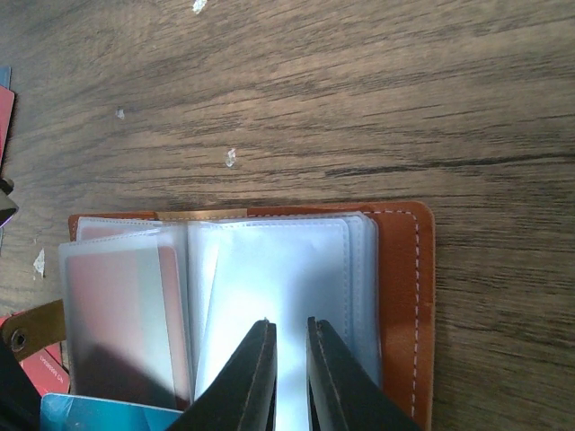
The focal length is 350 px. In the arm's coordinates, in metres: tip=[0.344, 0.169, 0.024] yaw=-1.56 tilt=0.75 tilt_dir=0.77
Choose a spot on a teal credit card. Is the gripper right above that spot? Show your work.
Teal credit card: at (65, 412)
Where the gripper would land: (304, 336)
Error right in the picture ≈ -0.076 m
Error up in the picture ≈ -0.030 m
Picture right, in the arm's axes = (cos(yaw), sin(yaw)) = (cos(-1.56), sin(-1.56)) = (0.011, -1.000)
Picture up, in the arm's axes = (-sin(yaw), cos(yaw)) = (1.000, 0.011)
Move = error right * picture right + error up * picture up = -0.076 * (0.011, -1.000) + (-0.030) * (1.000, 0.011) = (-0.031, 0.076) m
New position = tip + move = (0.344, 0.169) + (-0.031, 0.076) = (0.313, 0.245) m
Distance to move = sqrt((-0.031)^2 + 0.076^2) = 0.082 m
Lined up (within 0.02 m)? 0.082 >= 0.02, so no
